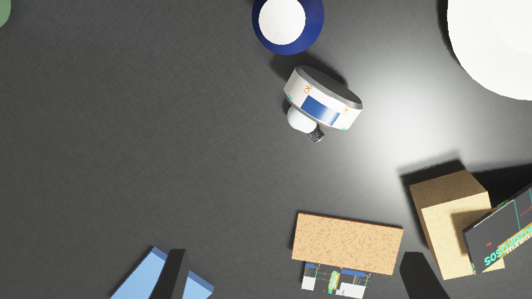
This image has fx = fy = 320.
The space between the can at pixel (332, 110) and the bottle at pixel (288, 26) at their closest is 0.9 inches.
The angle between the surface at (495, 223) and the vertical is 63°.
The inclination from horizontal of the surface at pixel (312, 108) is 13°.
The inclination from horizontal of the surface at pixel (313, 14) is 65°.
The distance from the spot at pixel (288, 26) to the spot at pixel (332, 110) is 5.0 inches.
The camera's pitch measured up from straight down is 25°.
